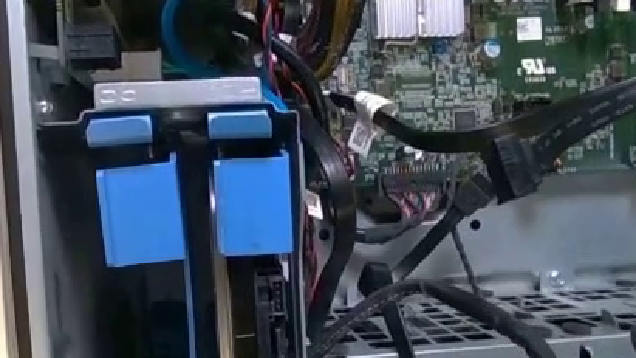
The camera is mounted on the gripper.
Q1. teleop here, will the connector near (511, 160) fit between the pads at 0.023 metres open?
A1. yes

Q2. Could you figure out which of the connector near (511, 160) and the motherboard is farther away?
A2. motherboard

